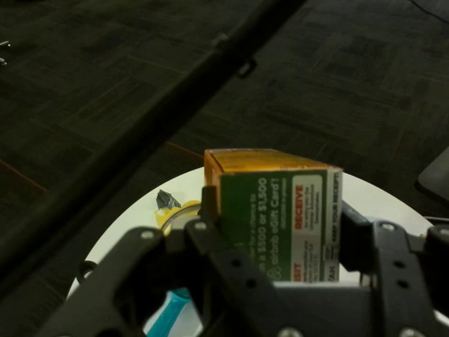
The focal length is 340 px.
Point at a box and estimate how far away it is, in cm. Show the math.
Position in the image: (269, 199)
Edge pixels: (216, 213), (339, 217)
Size in the image = sqrt((339 - 216)^2 + (217 - 213)^2) = 123 px
Real size ≈ 4.9 cm
Distance from the camera = focal length * real size / size in the image = 340 * 4.9 / 123 = 13.5 cm
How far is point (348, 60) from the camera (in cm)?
234.3
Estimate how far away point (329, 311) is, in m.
0.09
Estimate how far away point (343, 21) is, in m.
2.77
